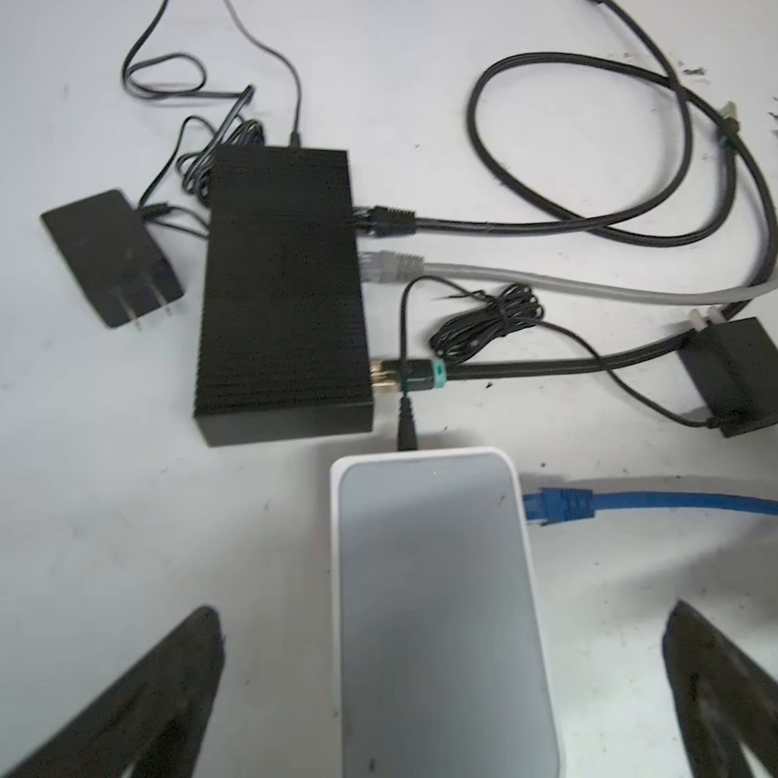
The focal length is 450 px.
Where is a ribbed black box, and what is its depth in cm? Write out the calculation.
Pixel: (284, 374)
Edge pixels: (204, 297), (359, 282)
Size in pixels = √((359 - 204)² + (297 - 282)²) = 156 px
True size ≈ 6.3 cm
Depth = focal length × true size / size in pixels = 450 × 6.3 / 156 = 18.2 cm
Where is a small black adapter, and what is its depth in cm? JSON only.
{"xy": [744, 377], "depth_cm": 21.5}
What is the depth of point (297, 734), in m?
0.149
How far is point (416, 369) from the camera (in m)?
0.200
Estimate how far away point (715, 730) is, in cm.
8.0
